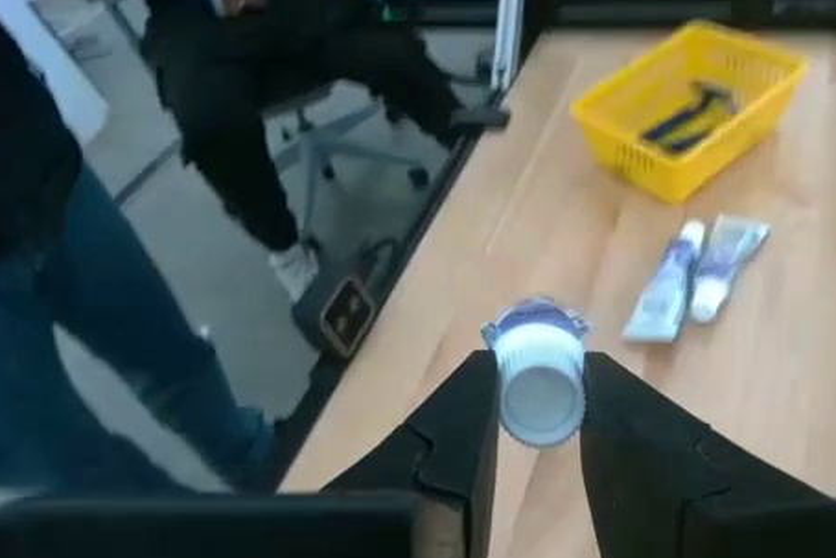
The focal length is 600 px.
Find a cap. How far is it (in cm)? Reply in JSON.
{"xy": [538, 348], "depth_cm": 10.1}
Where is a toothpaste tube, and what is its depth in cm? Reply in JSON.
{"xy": [656, 321], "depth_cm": 37.5}
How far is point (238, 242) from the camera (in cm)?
183.1
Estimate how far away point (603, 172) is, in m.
0.496
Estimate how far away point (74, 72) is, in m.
2.513
